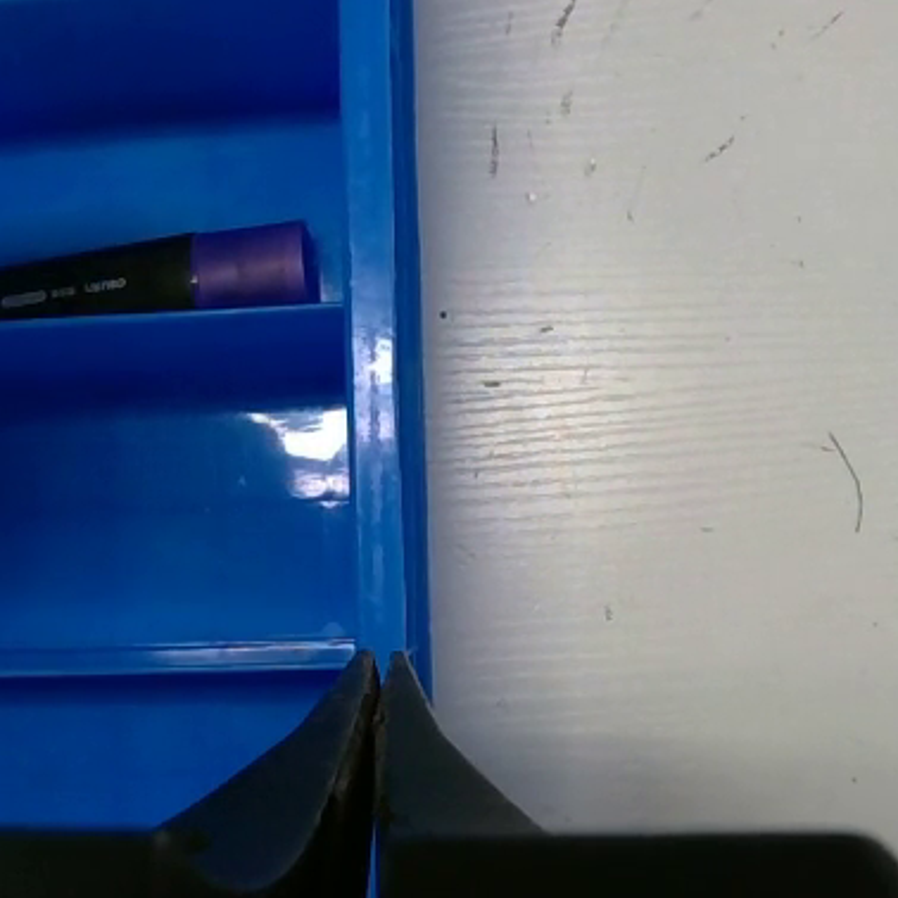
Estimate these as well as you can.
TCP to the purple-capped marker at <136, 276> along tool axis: 0.15 m
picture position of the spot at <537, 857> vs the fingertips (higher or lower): lower
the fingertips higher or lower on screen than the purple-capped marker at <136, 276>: lower
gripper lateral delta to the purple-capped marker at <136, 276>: 0.07 m to the left
